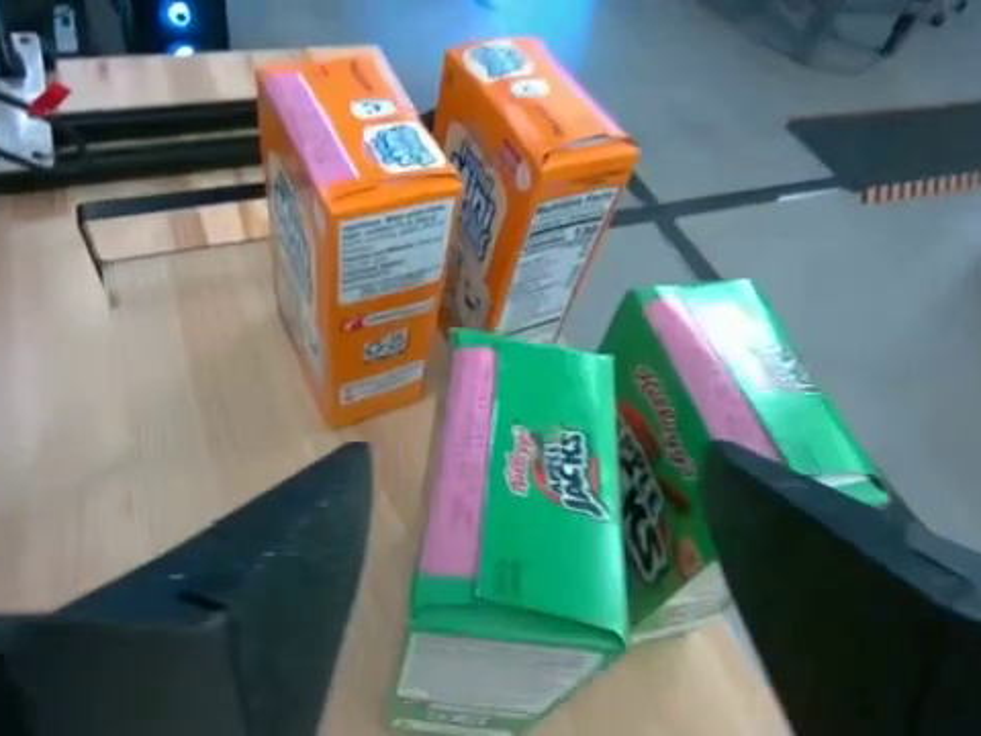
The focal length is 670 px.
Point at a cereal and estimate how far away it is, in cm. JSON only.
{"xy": [526, 520], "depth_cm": 13.3}
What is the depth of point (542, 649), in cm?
12.7
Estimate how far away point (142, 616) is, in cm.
5.7
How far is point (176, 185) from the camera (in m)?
0.553
